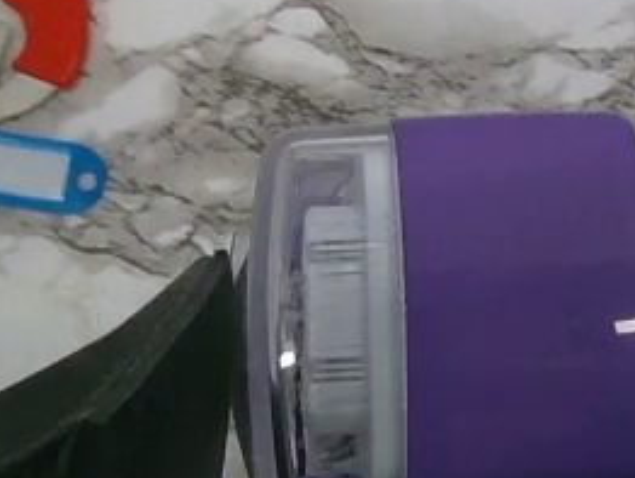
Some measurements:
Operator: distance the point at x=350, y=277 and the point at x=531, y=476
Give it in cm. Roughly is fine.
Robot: 3 cm.
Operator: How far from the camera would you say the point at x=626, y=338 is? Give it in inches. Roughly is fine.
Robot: 4 in.
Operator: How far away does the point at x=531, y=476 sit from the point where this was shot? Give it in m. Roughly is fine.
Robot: 0.11 m.
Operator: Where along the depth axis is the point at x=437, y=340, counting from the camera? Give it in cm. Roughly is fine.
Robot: 11 cm.
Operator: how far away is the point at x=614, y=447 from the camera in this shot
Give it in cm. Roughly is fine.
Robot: 11 cm.
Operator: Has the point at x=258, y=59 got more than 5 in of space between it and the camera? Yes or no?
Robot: Yes.
